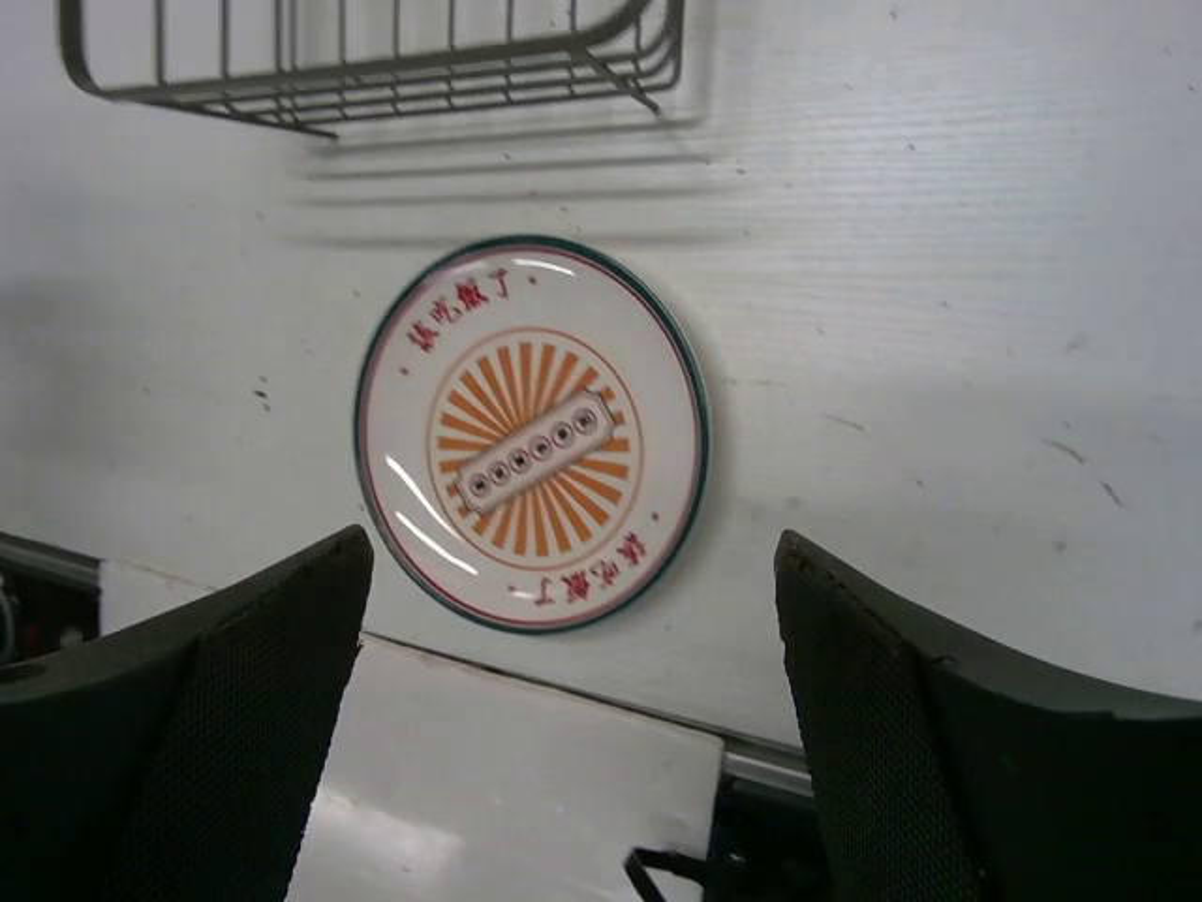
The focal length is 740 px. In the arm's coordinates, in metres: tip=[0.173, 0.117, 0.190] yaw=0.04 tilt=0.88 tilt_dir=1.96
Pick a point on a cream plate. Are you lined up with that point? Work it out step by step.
Cream plate: at (532, 418)
Going straight down, the gripper lands at: (748, 470)
Error right in the image ≈ -0.099 m
Error up in the image ≈ 0.021 m
Image right, in the arm's axes = (cos(yaw), sin(yaw)) = (cos(0.04), sin(0.04)) = (0.999, 0.040)
Image up, in the arm's axes = (-sin(yaw), cos(yaw)) = (-0.040, 0.999)
Move = error right * image right + error up * image up = -0.099 * (0.999, 0.040) + 0.021 * (-0.040, 0.999) = (-0.100, 0.017) m
Target = tip + move = (0.173, 0.117) + (-0.100, 0.017) = (0.073, 0.134) m
Length of the move = sqrt((-0.100)^2 + 0.017^2) = 0.101 m
Lined up (within 0.02 m)? 0.101 >= 0.02, so no
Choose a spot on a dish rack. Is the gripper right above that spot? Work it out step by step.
Dish rack: at (461, 55)
Going straight down, the gripper lands at: (748, 470)
Error right in the image ≈ -0.086 m
Error up in the image ≈ 0.150 m
Image right, in the arm's axes = (cos(yaw), sin(yaw)) = (cos(0.04), sin(0.04)) = (0.999, 0.040)
Image up, in the arm's axes = (-sin(yaw), cos(yaw)) = (-0.040, 0.999)
Move = error right * image right + error up * image up = -0.086 * (0.999, 0.040) + 0.150 * (-0.040, 0.999) = (-0.092, 0.146) m
Target = tip + move = (0.173, 0.117) + (-0.092, 0.146) = (0.081, 0.263) m
Length of the move = sqrt((-0.092)^2 + 0.146^2) = 0.173 m
Lined up (within 0.02 m)? 0.173 >= 0.02, so no
